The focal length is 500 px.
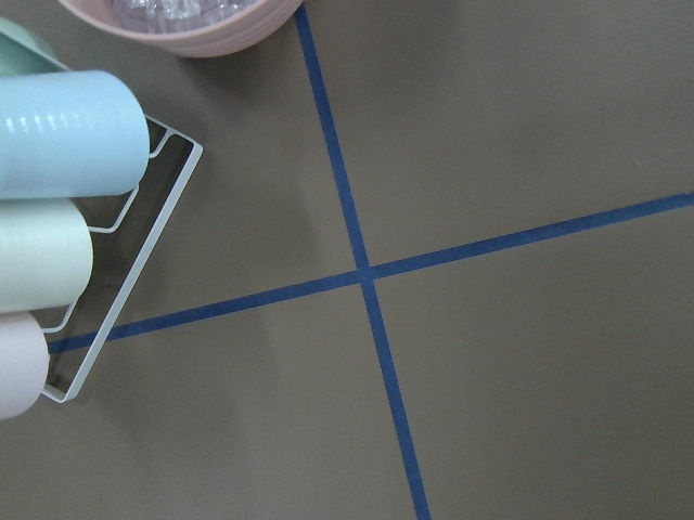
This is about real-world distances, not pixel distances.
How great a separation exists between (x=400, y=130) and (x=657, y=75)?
186mm

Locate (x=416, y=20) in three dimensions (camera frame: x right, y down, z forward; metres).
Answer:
(0.052, -0.182, 0.377)

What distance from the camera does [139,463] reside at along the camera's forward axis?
38.5cm

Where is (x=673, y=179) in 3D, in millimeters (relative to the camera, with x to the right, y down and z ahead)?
(230, -59, 354)

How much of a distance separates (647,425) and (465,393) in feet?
0.413

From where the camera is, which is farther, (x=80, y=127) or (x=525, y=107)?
(x=525, y=107)

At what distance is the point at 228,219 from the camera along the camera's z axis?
385 mm

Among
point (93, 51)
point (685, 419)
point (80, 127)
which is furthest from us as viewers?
point (93, 51)

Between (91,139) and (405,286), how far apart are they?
222mm

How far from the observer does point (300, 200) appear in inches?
14.97

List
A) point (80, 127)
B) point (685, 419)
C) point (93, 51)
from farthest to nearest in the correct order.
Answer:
1. point (93, 51)
2. point (685, 419)
3. point (80, 127)

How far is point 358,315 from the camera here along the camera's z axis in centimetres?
37.3

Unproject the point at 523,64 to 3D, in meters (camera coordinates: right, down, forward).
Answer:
(0.128, -0.145, 0.367)

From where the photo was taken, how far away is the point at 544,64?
0.366 meters

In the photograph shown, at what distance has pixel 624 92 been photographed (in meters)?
0.359

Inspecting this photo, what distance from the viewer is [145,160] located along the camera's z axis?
0.299 m

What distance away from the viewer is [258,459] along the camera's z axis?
0.376 meters

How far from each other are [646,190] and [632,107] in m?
0.060

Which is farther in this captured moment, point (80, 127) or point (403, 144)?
point (403, 144)

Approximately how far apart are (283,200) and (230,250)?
0.056 meters

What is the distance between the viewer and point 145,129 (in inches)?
11.53

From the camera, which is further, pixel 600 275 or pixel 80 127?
pixel 600 275
